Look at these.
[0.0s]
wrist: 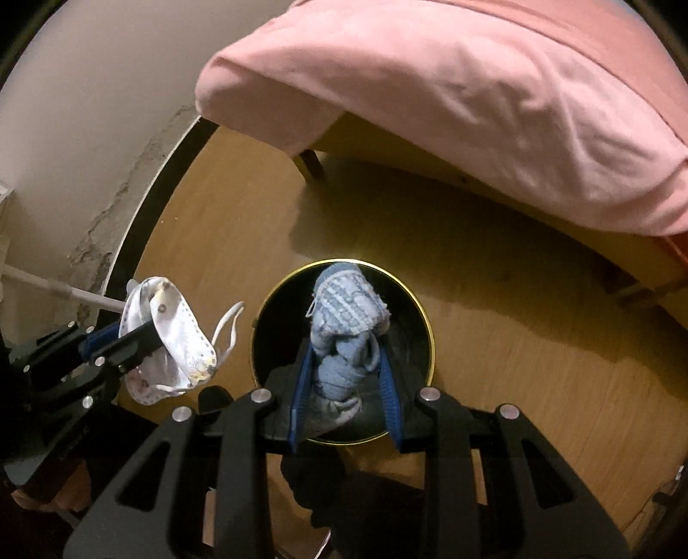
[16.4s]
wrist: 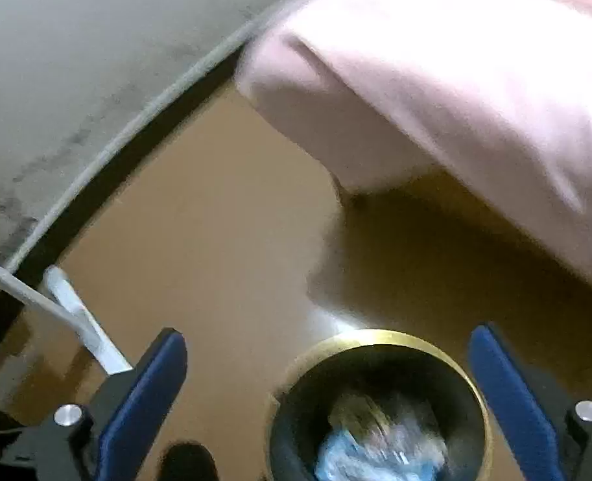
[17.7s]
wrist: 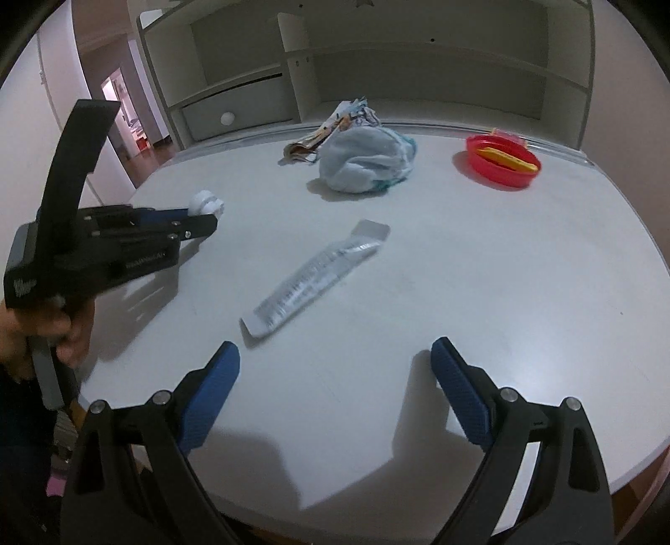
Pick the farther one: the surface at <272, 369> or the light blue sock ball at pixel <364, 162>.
Between the surface at <272, 369> and the light blue sock ball at pixel <364, 162>, the object deeper in the scene is the light blue sock ball at pixel <364, 162>.
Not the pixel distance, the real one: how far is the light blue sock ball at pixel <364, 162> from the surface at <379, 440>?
The light blue sock ball at pixel <364, 162> and the surface at <379, 440> are 18.1 centimetres apart.
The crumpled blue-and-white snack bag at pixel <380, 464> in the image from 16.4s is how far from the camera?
The z-distance from the camera to the crumpled blue-and-white snack bag at pixel <380, 464> in the image from 16.4s is 48.4 centimetres.
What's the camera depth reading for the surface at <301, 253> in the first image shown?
In camera coordinates, the surface at <301, 253> in the first image shown has a depth of 63.8 centimetres.
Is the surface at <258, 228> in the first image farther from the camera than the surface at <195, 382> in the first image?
yes
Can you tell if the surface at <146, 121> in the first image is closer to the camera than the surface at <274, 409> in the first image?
no
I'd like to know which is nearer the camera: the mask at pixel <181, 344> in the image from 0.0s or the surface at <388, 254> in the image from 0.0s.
Out of the mask at pixel <181, 344> in the image from 0.0s and the surface at <388, 254> in the image from 0.0s, closest to the camera is the mask at pixel <181, 344> in the image from 0.0s.
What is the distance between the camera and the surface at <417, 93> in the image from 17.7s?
The surface at <417, 93> in the image from 17.7s is at a depth of 38.7 centimetres.
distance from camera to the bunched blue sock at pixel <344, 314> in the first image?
Along the camera's viewing axis, the bunched blue sock at pixel <344, 314> in the first image is 9.9 centimetres out.
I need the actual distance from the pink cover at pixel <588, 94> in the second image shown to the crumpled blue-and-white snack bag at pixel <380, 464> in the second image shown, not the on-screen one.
Taking depth into account, the pink cover at pixel <588, 94> in the second image shown and the crumpled blue-and-white snack bag at pixel <380, 464> in the second image shown are 52.1 centimetres apart.
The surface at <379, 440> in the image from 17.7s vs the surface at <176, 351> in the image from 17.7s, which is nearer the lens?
Between the surface at <379, 440> in the image from 17.7s and the surface at <176, 351> in the image from 17.7s, the one more in the foreground is the surface at <379, 440> in the image from 17.7s.
